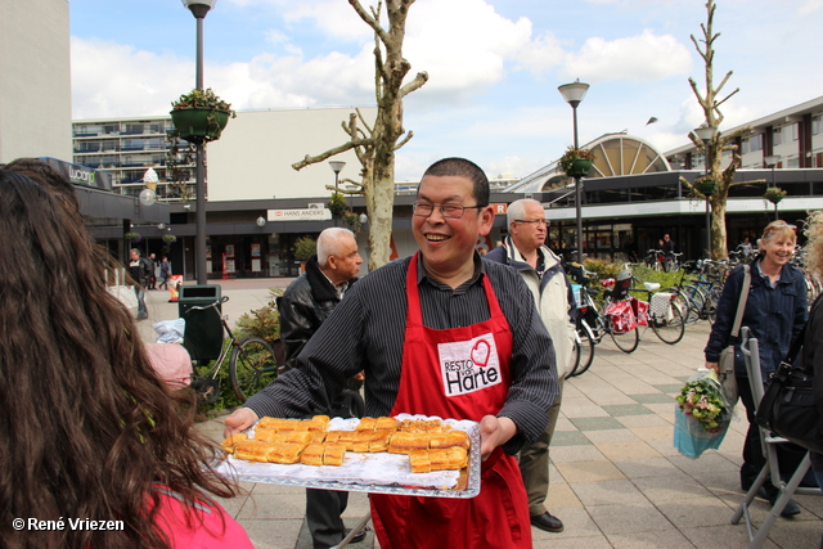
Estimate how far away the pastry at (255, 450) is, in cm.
172.8
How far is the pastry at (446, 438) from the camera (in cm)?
174.1
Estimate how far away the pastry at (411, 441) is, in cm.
177.0
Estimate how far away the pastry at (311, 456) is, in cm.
174.4
